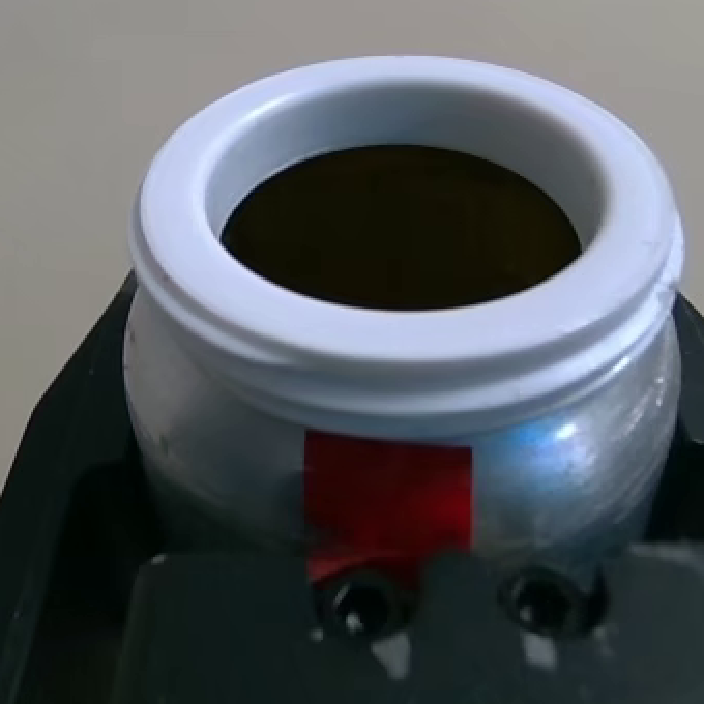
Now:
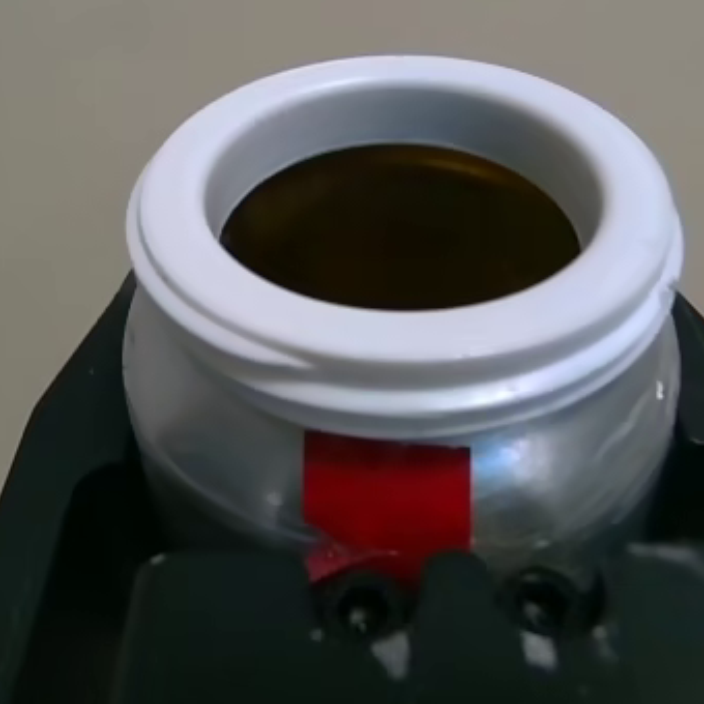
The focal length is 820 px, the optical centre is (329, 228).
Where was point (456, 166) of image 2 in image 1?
moved
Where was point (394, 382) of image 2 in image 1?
moved
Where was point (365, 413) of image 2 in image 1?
moved
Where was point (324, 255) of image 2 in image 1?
moved
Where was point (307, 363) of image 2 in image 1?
moved
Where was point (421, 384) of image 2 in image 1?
moved
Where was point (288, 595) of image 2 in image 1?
on the gripper
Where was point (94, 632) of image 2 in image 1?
on the gripper
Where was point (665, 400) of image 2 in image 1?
on the gripper
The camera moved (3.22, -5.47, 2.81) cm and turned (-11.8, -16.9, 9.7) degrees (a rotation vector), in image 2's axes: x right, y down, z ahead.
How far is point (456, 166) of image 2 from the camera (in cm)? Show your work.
Match in image 1: it moved, so can't triangulate
Depth ≈ 9.8 cm
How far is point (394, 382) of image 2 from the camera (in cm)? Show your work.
Match in image 1: it moved, so can't triangulate
Depth ≈ 6.6 cm
